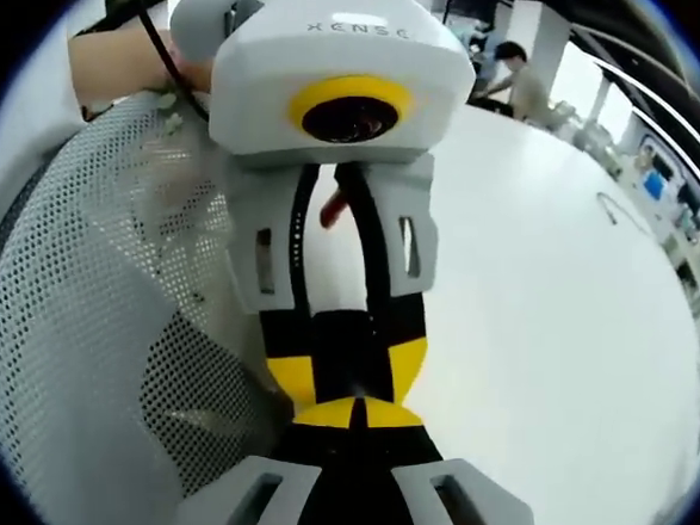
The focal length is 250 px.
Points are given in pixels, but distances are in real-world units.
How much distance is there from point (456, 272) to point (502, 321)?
0.189ft

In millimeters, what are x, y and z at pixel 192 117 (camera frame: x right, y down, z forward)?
(-103, -97, 122)

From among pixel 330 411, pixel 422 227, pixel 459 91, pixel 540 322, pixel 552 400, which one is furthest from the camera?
pixel 540 322

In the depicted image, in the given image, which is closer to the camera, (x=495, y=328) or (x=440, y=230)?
(x=495, y=328)

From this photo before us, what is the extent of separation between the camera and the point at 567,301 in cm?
18.5

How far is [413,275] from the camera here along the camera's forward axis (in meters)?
0.109

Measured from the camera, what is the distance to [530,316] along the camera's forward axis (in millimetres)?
175

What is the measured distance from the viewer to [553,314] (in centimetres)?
17.6

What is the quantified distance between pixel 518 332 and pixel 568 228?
0.752 feet

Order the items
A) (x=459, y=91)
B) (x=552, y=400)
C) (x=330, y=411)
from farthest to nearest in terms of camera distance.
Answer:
(x=552, y=400) → (x=330, y=411) → (x=459, y=91)

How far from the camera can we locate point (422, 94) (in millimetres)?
47

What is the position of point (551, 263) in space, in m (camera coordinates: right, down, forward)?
(0.225, -0.002, 0.216)

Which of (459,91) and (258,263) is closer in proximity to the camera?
(459,91)

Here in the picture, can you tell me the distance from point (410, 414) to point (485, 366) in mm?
102

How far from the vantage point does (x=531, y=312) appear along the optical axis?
0.177m

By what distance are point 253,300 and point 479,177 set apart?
0.328 meters

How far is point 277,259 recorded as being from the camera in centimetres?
9.9

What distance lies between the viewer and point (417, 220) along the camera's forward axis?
0.343 ft

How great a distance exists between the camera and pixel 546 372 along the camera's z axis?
0.143 metres

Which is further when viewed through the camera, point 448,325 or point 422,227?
point 448,325

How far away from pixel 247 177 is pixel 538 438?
0.793ft

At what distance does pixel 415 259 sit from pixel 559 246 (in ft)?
0.873

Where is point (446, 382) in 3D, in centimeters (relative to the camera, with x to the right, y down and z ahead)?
(6.3, 7.8, 14.4)
